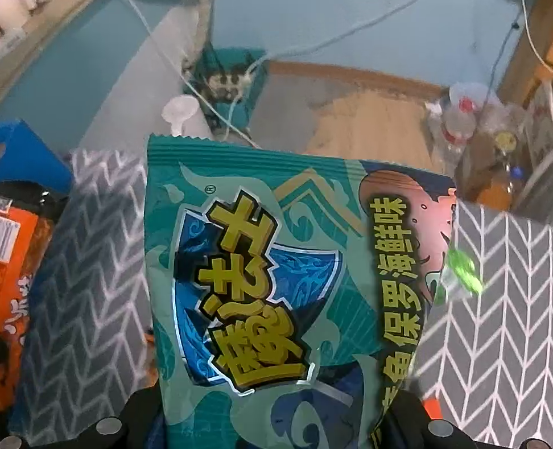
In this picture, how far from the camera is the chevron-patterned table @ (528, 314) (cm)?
24.7 centimeters.

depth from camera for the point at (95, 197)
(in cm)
35.0 centimeters.

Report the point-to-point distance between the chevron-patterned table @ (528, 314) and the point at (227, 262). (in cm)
29.1 centimeters.

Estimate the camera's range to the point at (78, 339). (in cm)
28.1 centimeters.

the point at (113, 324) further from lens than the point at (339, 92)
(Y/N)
N.

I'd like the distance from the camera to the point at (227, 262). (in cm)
9.2 centimeters.

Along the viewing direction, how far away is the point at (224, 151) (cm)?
10.1 centimeters.

